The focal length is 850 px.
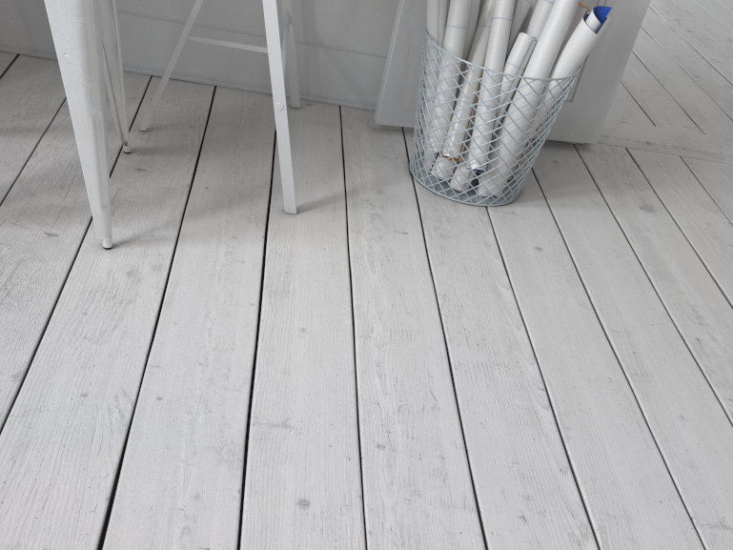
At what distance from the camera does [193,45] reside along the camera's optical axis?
7.43 ft

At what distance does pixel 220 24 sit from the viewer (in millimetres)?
2235

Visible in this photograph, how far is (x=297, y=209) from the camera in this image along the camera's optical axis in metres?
1.86

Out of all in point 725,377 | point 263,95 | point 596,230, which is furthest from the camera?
point 263,95

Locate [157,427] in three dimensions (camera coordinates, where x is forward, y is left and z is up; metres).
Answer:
(1.27, 0.31, -0.23)

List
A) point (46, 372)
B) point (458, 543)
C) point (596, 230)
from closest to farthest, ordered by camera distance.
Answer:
point (458, 543) < point (46, 372) < point (596, 230)

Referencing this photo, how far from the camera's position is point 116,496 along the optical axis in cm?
115

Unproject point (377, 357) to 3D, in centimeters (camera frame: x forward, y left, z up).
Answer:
(149, -2, -15)

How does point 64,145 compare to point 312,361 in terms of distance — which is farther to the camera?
point 64,145

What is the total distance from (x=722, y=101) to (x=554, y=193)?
1.28 meters

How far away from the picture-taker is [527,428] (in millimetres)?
1422

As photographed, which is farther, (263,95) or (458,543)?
(263,95)

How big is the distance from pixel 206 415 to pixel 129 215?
578 millimetres

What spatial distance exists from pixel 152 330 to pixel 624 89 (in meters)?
2.13

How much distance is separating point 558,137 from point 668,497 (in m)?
1.28

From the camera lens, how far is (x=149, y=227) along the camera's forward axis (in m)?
1.69

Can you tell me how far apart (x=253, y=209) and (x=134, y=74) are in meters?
0.71

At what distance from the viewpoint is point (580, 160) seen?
238 cm

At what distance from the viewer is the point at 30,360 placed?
52.3 inches

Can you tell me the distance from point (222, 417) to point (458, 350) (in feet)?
1.55

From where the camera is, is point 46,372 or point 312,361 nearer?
point 46,372

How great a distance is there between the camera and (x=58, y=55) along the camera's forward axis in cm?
141

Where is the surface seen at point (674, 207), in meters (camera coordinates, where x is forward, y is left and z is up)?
(2.25, -0.82, 0.18)
